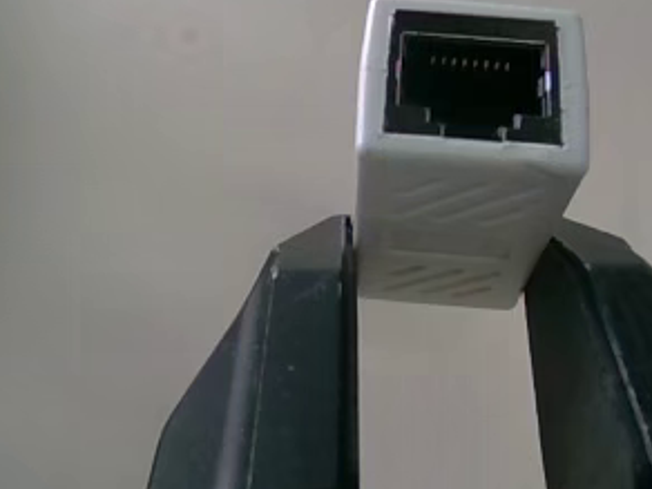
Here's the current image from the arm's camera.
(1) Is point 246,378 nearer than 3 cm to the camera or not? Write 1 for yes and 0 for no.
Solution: 0
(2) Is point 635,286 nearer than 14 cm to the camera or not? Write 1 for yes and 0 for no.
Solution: 1
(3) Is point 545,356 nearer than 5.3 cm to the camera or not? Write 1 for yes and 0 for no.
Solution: 0
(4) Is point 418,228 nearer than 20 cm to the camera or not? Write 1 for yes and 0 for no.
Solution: 1
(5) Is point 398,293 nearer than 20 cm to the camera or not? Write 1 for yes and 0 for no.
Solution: 1
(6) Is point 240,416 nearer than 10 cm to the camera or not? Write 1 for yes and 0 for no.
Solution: 1
